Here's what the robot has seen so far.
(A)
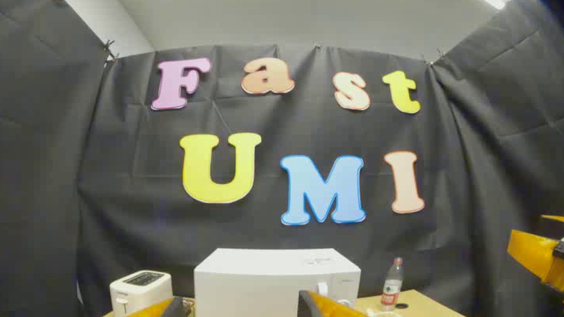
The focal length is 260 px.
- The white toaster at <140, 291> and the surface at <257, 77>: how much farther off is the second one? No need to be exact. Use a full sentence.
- Relative to the white toaster at <140, 291>, the surface at <257, 77> is further back by 70 cm.
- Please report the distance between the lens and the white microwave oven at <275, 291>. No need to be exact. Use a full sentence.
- The distance between the lens and the white microwave oven at <275, 291> is 55 cm.
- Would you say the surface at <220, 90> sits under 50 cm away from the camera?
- no
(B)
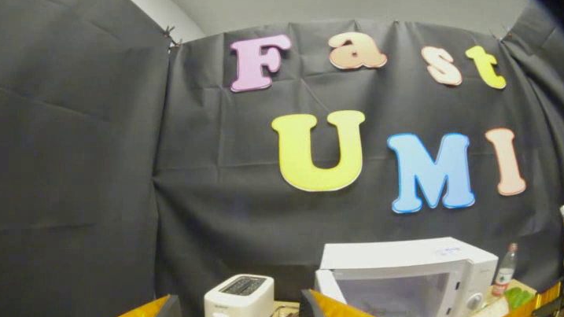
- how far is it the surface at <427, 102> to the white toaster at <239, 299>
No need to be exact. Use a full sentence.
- The surface at <427, 102> and the white toaster at <239, 299> sit about 104 cm from each other.
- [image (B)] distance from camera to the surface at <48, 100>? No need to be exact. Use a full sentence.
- The distance from the camera to the surface at <48, 100> is 50 cm.
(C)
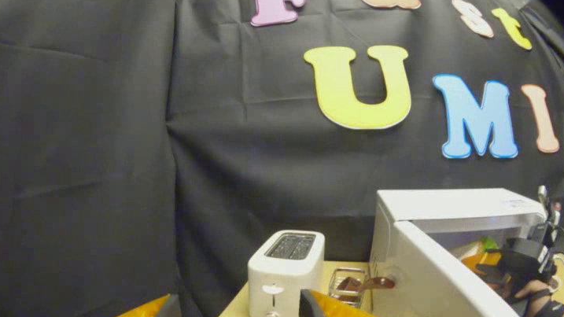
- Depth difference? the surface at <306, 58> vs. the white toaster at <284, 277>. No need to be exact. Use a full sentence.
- Seen from the camera, the surface at <306, 58> lies further off than the white toaster at <284, 277> by about 40 cm.
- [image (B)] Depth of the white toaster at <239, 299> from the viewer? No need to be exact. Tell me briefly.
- The depth of the white toaster at <239, 299> is 47 cm.
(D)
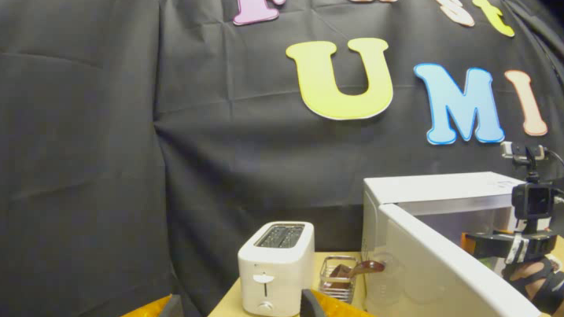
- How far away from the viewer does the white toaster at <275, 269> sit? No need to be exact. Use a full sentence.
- The white toaster at <275, 269> is at a depth of 41 cm.
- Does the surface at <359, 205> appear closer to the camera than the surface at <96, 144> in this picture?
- no
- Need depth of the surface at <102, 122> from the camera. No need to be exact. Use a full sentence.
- Measured from the camera, the surface at <102, 122> is 58 cm away.
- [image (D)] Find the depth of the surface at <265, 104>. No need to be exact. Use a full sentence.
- In camera coordinates, the surface at <265, 104> has a depth of 79 cm.
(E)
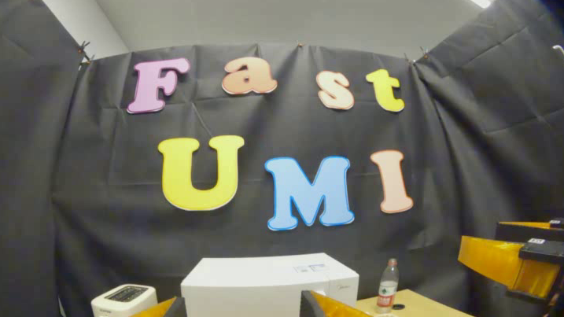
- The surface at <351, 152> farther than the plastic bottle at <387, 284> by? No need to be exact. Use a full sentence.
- The surface at <351, 152> sits deeper in the scene than the plastic bottle at <387, 284>, by 39 cm.
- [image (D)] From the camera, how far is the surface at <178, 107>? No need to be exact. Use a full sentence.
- From the lens, the surface at <178, 107> is about 83 cm away.
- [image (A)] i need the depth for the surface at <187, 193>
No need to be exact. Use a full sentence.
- The camera is separated from the surface at <187, 193> by 95 cm.
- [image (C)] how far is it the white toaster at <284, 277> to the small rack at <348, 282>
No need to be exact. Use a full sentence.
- In the real scene, the white toaster at <284, 277> and the small rack at <348, 282> are separated by 16 cm, point to point.
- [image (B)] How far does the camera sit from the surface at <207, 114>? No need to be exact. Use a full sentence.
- In camera coordinates, the surface at <207, 114> has a depth of 103 cm.
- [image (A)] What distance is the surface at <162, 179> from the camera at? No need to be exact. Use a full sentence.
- By my estimate, the surface at <162, 179> is 96 cm from the camera.
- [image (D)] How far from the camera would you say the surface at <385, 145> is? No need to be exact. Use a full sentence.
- From where the picture was taken, the surface at <385, 145> is about 75 cm away.
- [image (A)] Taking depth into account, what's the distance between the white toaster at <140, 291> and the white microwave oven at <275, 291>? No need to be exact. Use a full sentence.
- The 3D distance between the white toaster at <140, 291> and the white microwave oven at <275, 291> comes to 37 cm.
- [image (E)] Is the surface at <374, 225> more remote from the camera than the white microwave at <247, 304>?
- yes
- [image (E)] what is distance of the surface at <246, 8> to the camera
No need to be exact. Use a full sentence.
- The surface at <246, 8> lies at roughly 227 cm from the camera.
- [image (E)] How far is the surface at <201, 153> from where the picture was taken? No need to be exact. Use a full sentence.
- The camera sees the surface at <201, 153> at a depth of 97 cm.
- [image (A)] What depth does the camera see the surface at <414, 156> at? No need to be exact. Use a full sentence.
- The surface at <414, 156> appears at a camera distance of 113 cm.
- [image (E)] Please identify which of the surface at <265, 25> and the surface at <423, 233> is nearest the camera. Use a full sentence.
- Of the surface at <265, 25> and the surface at <423, 233>, the shallower in depth is the surface at <423, 233>.
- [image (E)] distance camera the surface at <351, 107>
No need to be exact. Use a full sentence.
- Relative to the camera, the surface at <351, 107> sits at a depth of 117 cm.
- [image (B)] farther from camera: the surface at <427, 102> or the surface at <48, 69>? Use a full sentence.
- Between the surface at <427, 102> and the surface at <48, 69>, the one lying at greater depth is the surface at <427, 102>.
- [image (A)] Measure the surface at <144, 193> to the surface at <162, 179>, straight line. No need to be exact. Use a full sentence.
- From the surface at <144, 193> to the surface at <162, 179> it is 10 cm.
